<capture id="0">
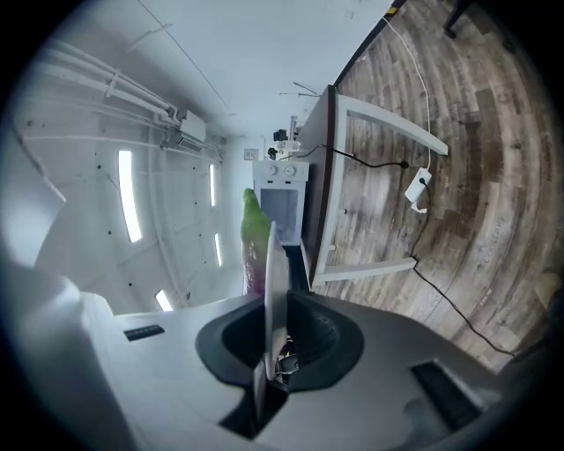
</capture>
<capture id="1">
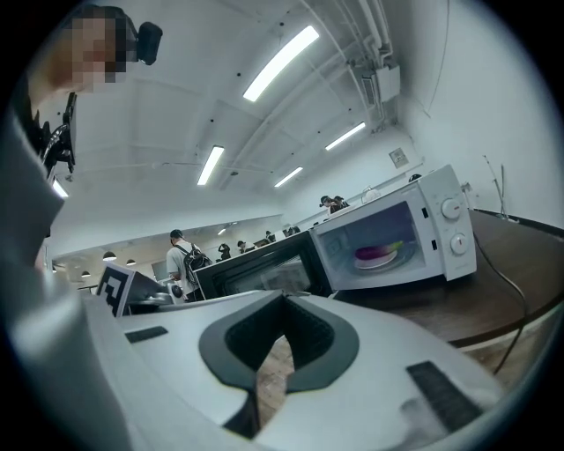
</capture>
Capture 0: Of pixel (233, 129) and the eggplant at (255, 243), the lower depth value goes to the eggplant at (255, 243).
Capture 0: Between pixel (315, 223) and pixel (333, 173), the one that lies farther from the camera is pixel (315, 223).
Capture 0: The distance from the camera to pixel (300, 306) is 0.088 m.
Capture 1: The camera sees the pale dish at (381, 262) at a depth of 0.349 m.
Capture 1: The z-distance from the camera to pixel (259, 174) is 4.217 m.
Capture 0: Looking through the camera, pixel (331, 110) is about 0.320 m away.
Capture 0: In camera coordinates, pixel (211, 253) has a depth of 4.457 m.
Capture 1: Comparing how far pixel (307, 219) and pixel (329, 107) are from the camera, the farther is pixel (307, 219).
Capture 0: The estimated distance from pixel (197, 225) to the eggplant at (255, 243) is 4.403 m.
